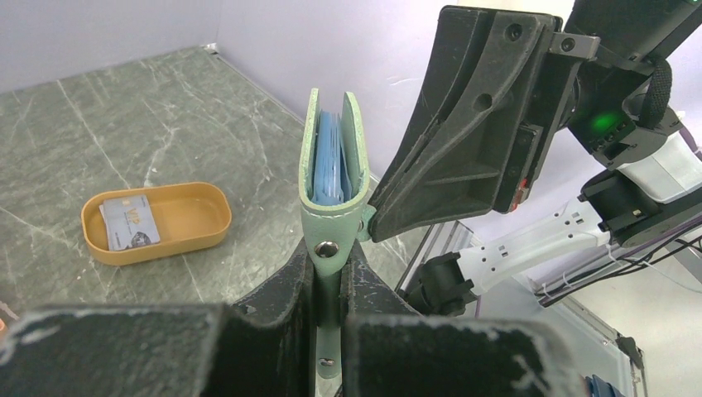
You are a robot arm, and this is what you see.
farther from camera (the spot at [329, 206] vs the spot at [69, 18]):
spot at [69, 18]
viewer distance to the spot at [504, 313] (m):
0.73
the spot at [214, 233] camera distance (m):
0.53
